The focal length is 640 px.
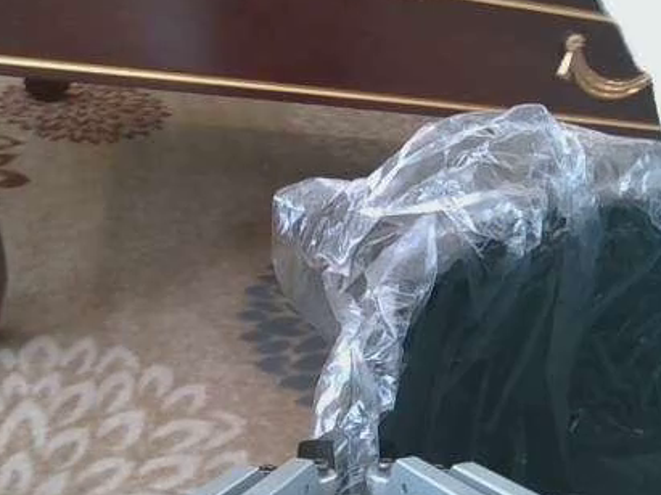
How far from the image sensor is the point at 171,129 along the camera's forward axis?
1.121 metres

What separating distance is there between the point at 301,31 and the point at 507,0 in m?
0.163

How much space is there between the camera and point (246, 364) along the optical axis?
0.669 m

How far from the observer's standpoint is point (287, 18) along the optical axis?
48.3 cm

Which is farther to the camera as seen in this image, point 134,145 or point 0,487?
point 134,145

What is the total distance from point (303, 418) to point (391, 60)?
0.345 meters

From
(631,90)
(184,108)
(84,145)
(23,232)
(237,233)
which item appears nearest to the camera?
(631,90)

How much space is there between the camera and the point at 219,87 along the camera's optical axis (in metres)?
0.507

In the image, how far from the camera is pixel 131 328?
0.681 meters

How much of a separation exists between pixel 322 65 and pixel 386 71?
2.11 inches

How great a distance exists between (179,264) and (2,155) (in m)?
0.365

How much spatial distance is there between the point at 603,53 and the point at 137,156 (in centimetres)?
70.6

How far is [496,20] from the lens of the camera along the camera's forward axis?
520mm

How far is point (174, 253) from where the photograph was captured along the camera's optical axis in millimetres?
813

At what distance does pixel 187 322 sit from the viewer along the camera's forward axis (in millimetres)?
705

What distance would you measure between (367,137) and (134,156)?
1.469ft

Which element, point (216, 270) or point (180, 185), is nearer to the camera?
point (216, 270)

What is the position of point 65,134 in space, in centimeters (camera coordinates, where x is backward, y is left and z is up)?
(-102.7, 43.1, 18.3)

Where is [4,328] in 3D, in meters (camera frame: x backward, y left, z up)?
(-0.645, 0.344, -0.085)

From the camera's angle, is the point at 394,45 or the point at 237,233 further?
the point at 237,233

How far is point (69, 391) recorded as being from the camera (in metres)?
0.595

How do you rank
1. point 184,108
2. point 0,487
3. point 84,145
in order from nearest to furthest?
point 0,487
point 84,145
point 184,108

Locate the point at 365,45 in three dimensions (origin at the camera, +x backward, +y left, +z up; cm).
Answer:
(-50.9, -2.7, 15.6)
